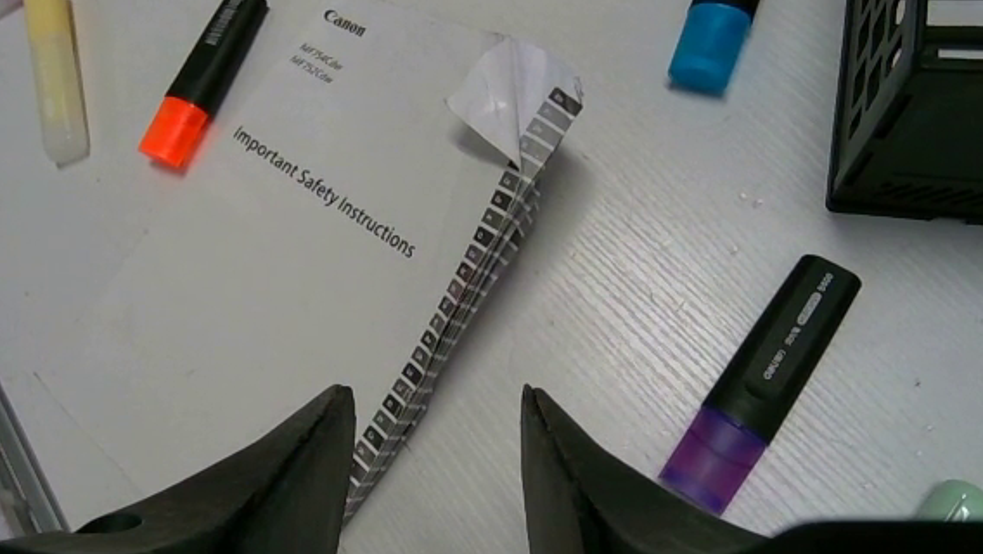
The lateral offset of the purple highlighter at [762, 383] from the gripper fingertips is 11.6 cm to the right.
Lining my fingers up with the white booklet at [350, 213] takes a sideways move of 4.7 cm to the left.
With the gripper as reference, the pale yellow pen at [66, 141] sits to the left.
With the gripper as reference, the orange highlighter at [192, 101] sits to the left.
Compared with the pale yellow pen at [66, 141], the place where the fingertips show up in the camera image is lower.
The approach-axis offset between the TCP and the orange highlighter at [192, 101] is 23.0 cm.
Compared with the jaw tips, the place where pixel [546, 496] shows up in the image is lower.
